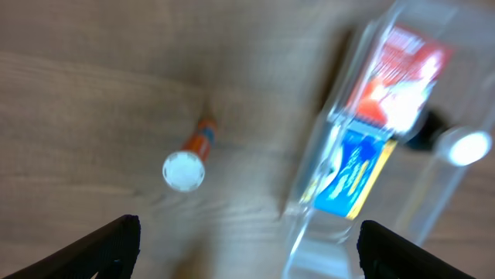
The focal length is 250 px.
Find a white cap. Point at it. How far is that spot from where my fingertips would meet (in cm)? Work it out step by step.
Where the fingertips would meet: at (246, 229), depth: about 9.5 cm
White cap: at (182, 170), depth: about 20.4 cm
Ahead = object depth - fingertip depth = 20.4 - 9.5 = 10.9 cm
Right of the fingertips: about -5.2 cm
Down from the fingertips: about -0.9 cm
Total distance = sqrt(ahead^2 + right^2 + down^2) = sqrt(10.9^2 + (-5.2)^2 + (-0.9)^2) = 12.1 cm
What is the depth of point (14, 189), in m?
0.358
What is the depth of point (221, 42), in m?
0.303
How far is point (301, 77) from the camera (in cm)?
31.6
